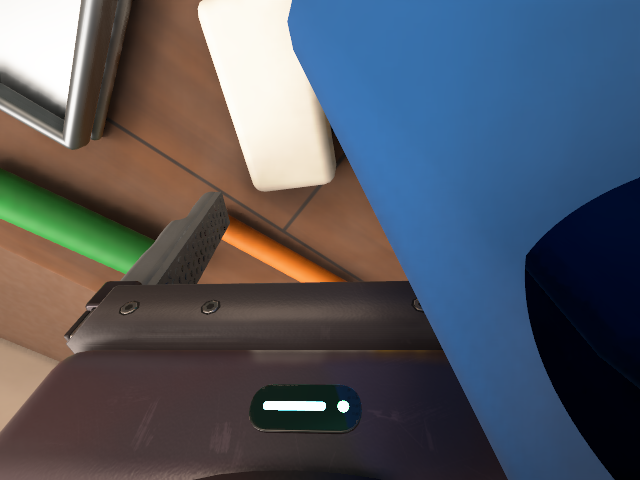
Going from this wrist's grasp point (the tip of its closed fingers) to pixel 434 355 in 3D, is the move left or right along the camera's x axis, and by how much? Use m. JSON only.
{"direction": "right", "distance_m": 0.019}

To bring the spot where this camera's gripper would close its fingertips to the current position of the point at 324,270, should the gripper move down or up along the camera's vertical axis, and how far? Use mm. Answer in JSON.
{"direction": "down", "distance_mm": 40}

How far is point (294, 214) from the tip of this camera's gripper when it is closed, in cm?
3.6

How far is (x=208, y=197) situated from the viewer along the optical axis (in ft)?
0.505

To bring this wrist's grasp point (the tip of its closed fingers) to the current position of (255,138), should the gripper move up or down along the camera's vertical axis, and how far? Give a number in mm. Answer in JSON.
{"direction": "up", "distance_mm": 29}

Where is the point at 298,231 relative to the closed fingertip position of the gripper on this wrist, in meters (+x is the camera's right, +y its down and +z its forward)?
(-0.018, 0.014, 0.037)

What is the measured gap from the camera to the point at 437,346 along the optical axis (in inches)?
2.45

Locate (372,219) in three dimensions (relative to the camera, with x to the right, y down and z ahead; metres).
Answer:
(0.033, -0.013, 0.189)

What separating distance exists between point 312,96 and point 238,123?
3.7 cm

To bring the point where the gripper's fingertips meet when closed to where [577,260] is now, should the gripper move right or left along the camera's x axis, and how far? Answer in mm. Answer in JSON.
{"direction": "right", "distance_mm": 31}

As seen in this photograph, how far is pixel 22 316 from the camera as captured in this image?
1672 millimetres

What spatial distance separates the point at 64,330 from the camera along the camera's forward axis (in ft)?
5.604

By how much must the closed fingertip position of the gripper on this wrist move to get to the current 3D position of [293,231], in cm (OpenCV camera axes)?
(-2.1, 1.4, 3.8)

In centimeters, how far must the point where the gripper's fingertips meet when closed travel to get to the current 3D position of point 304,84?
5.9

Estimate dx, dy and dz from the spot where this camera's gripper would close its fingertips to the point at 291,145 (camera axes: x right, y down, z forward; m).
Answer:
(-0.018, -0.026, -0.018)

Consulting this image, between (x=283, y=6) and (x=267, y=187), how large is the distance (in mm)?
77

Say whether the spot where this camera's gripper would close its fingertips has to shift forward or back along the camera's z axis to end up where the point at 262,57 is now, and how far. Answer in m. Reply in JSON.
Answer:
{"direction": "back", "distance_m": 0.038}

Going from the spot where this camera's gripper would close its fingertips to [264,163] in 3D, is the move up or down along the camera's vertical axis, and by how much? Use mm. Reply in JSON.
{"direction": "up", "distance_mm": 19}

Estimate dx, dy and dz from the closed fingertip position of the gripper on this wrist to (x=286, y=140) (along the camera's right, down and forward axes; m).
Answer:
(-0.020, -0.028, -0.019)

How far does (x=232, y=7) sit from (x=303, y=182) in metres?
0.076
